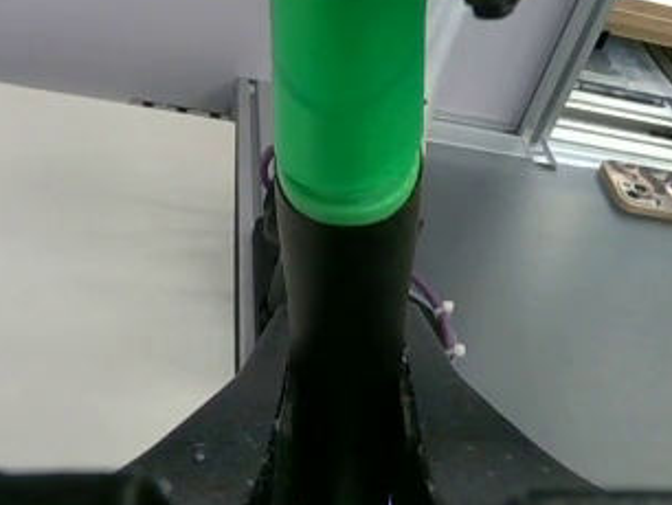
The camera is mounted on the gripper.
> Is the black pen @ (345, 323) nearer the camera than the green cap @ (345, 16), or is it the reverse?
green cap
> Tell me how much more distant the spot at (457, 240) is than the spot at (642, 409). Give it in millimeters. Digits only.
95
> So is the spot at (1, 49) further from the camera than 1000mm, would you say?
no
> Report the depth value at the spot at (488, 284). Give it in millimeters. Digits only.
670
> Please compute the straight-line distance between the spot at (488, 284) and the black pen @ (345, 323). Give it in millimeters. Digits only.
582
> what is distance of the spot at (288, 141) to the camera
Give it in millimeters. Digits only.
86
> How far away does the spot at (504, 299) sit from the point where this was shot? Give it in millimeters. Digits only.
660
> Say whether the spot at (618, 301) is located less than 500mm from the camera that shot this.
no
